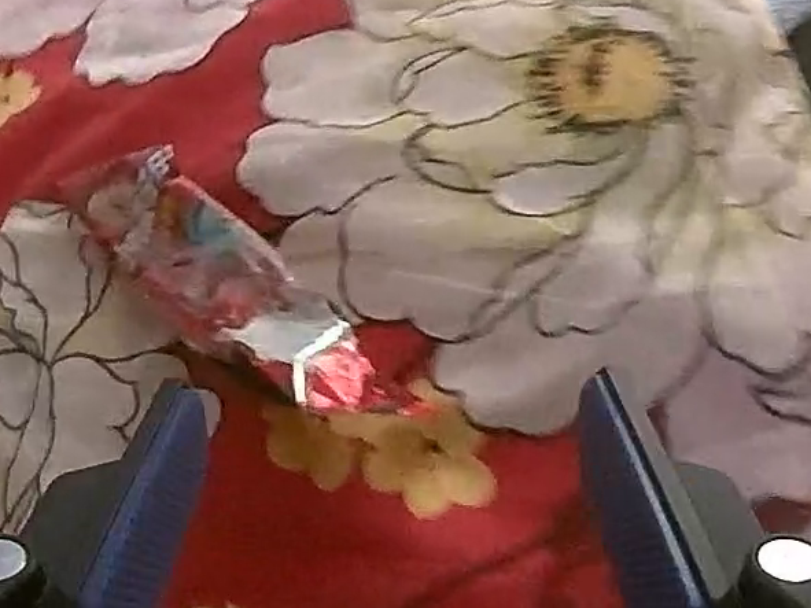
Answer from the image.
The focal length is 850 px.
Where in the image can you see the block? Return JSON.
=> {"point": null}
